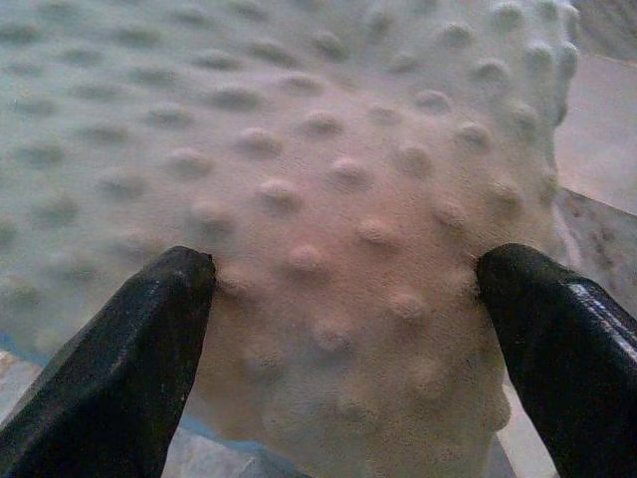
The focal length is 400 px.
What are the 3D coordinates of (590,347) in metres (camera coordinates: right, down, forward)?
(0.042, 0.018, 0.063)

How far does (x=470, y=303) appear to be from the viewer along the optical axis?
0.331 ft

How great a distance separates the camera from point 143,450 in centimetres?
6.4

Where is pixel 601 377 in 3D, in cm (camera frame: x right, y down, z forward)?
(4.3, 2.2, 6.1)

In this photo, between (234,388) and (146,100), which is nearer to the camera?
(234,388)

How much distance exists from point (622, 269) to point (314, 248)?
61.2cm

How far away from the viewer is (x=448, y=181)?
107 mm

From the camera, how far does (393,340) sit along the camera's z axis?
0.097 m

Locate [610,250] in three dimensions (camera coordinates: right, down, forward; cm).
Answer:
(40.6, 2.3, 56.5)

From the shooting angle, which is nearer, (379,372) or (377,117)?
(379,372)

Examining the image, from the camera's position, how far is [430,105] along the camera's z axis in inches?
4.77

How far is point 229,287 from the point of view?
0.103m

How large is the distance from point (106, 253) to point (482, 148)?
0.103 metres

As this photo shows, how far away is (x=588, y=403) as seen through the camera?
6.4 centimetres

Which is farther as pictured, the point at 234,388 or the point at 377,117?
the point at 377,117

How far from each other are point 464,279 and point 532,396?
31 millimetres

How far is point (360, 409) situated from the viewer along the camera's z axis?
0.310 ft

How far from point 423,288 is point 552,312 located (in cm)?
3.2

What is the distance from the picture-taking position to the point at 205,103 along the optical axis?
0.392 ft
